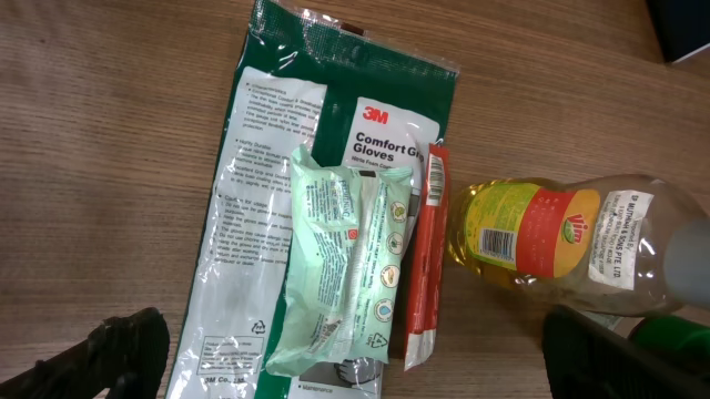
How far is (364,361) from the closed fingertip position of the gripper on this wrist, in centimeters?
14.1

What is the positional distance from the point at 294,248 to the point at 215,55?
12.6cm

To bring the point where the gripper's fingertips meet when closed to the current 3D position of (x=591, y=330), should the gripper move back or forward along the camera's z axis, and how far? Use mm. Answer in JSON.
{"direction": "back", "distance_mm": 18}

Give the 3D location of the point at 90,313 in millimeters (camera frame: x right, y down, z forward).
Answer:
(-152, 64, 203)

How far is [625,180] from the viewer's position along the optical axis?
15.7 cm

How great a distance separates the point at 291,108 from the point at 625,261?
0.592 feet

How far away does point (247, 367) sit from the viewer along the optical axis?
8.26 inches

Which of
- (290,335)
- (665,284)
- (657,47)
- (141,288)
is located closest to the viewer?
(665,284)

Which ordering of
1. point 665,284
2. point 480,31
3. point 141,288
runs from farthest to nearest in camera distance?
point 480,31
point 141,288
point 665,284

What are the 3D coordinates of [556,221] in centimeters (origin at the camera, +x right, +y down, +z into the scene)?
(9.0, 0.9, 16.1)

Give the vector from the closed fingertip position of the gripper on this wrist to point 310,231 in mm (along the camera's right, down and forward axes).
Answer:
(-24, -18, 98)

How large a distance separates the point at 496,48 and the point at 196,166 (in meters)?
0.224

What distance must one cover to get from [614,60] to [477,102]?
0.432 feet

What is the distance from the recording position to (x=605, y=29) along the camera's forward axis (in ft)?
0.939

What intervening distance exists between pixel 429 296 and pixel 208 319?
0.135 m

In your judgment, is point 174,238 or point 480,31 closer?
point 174,238

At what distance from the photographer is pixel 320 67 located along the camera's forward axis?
0.220m

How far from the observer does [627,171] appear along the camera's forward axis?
29.2 centimetres

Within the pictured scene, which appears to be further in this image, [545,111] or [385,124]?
[545,111]

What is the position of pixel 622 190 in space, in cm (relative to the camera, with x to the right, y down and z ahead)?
(11.3, -0.5, 15.1)

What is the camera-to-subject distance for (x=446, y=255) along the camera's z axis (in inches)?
10.06

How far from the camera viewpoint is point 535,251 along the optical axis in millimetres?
169

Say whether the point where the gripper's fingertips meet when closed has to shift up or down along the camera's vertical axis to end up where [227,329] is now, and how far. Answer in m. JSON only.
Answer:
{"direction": "down", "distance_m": 0.040}

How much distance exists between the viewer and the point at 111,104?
0.205m

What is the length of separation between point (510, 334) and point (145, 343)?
0.258 metres

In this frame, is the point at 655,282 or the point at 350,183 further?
the point at 350,183

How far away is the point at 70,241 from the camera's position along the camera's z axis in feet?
0.658
